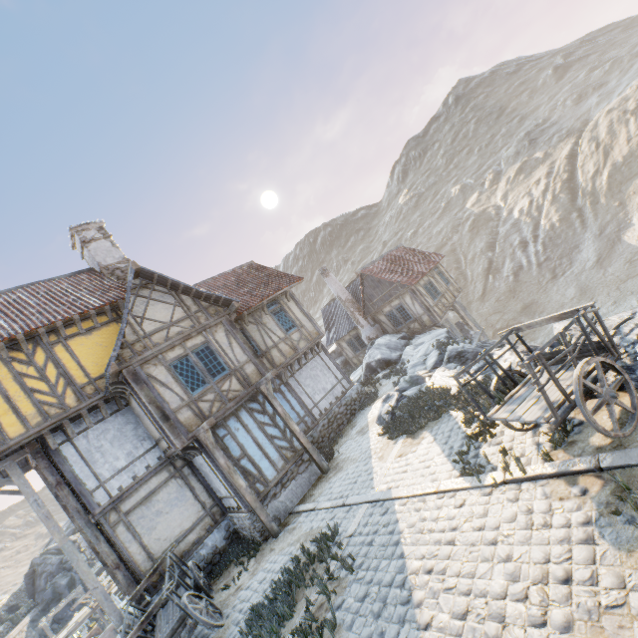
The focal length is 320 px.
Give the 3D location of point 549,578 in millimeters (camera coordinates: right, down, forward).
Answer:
(2758, 3104, 3812)

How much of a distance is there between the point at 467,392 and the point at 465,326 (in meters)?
20.7

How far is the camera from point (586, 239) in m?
34.1

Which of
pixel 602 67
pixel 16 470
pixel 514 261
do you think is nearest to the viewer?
pixel 16 470

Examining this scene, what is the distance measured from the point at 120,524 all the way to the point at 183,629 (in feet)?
13.0

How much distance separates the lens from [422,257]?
25.1 metres

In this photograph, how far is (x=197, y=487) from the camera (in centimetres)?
1159

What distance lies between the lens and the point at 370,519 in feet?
23.9

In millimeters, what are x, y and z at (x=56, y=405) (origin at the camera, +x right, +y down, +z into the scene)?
(-8222, 2699, 9984)

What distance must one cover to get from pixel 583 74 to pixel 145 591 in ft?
319

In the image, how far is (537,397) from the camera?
5.46 metres

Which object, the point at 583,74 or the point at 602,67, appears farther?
the point at 583,74

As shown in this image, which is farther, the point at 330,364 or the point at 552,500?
the point at 330,364

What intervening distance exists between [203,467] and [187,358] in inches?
153

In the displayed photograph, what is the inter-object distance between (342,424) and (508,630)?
11.4 m

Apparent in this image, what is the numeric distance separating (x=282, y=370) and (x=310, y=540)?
24.0 ft

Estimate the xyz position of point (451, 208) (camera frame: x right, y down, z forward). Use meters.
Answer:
(29.45, -24.56, 71.12)

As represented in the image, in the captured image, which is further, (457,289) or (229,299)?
(457,289)

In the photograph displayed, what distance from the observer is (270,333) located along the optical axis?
48.4 feet

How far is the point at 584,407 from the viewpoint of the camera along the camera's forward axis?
459 centimetres

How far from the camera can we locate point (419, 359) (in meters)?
15.1

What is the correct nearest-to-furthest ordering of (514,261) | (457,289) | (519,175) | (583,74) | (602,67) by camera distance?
(457,289)
(514,261)
(519,175)
(602,67)
(583,74)

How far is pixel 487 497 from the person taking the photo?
5.51 meters
